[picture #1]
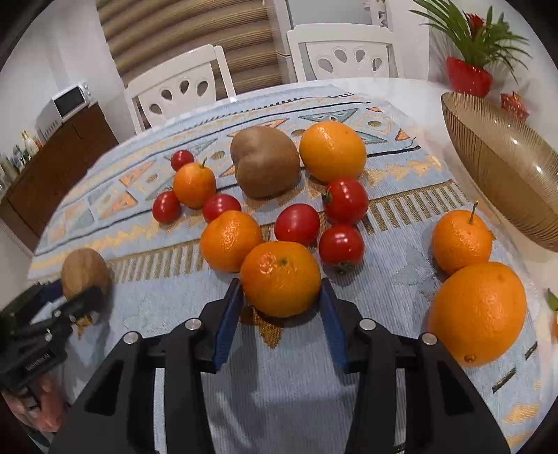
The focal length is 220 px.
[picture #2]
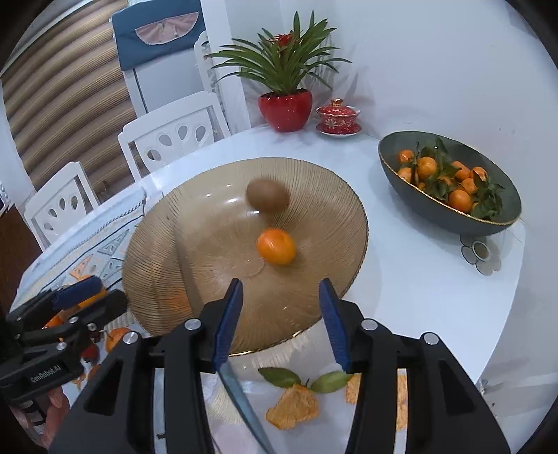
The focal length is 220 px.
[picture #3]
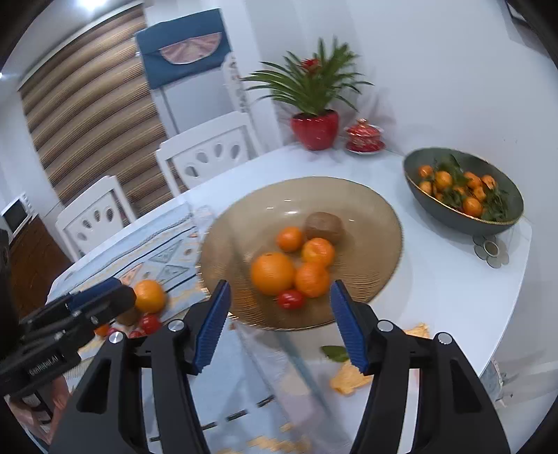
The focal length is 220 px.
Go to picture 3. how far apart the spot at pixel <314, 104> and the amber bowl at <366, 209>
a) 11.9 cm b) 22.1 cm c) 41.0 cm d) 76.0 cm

c

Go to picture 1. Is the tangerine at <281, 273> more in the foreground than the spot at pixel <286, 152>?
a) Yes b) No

a

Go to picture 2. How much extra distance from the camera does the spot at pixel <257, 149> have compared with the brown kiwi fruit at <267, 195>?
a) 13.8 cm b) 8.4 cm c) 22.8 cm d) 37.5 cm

c

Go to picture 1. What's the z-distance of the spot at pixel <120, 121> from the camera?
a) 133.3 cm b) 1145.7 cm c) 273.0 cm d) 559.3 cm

a

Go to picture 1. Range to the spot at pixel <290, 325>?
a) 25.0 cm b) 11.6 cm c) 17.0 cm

b

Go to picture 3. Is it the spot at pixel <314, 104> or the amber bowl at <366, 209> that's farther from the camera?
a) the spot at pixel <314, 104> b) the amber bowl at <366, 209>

a

